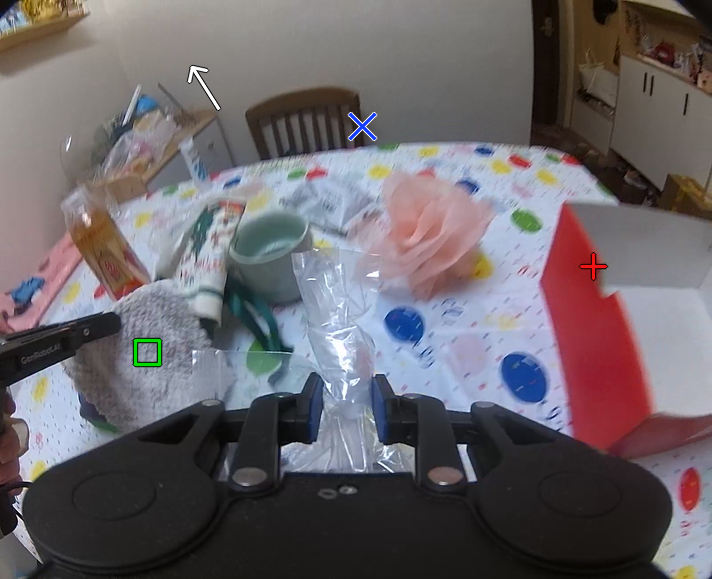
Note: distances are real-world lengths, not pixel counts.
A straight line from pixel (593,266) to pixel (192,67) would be 1.379 m long.
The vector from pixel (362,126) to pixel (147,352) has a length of 1.204 m.
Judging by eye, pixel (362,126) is 1.158 m from the camera.
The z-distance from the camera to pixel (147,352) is 0.221 m.
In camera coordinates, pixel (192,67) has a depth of 0.921 m.
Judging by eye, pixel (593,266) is 0.196 m from the camera.
